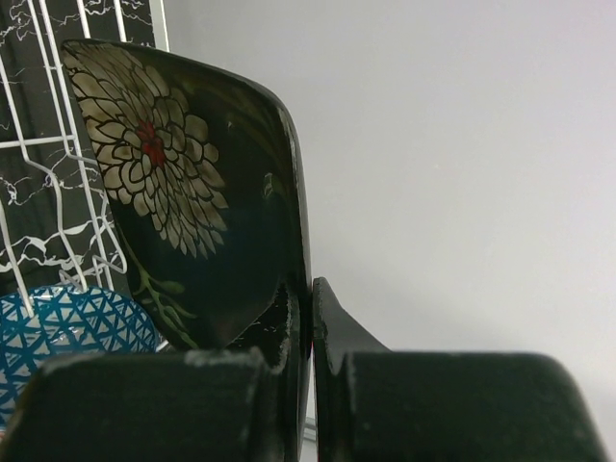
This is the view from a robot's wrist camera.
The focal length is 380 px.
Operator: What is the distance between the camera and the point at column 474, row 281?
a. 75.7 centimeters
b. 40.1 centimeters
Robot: b
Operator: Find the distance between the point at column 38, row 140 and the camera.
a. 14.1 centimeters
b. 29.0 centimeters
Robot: b
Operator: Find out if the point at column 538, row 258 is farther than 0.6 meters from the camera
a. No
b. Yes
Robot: a
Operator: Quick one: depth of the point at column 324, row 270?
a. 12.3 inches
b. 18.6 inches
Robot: b
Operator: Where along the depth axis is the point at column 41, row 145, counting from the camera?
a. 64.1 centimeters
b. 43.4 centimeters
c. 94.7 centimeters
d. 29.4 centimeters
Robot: d
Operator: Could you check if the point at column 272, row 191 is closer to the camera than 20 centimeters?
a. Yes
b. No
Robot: a
